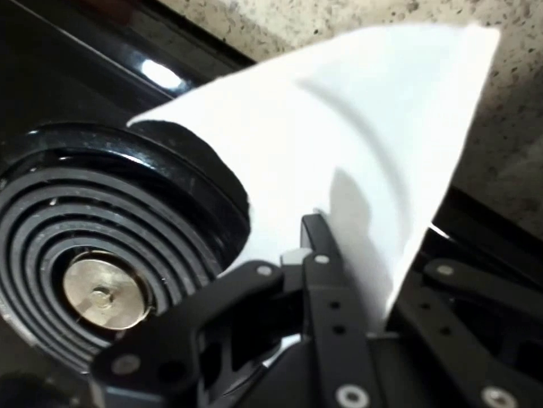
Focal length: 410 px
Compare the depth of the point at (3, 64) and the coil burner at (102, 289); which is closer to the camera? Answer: point at (3, 64)
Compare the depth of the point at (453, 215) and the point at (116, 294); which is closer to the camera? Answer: point at (453, 215)
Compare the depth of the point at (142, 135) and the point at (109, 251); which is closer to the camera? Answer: point at (142, 135)
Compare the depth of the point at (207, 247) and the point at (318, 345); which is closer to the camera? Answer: point at (318, 345)
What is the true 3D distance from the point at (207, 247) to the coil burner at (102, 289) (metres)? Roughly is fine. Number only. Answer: 0.09
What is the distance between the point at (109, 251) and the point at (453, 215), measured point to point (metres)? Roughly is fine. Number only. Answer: 0.21
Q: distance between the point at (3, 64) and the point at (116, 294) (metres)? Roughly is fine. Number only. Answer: 0.15
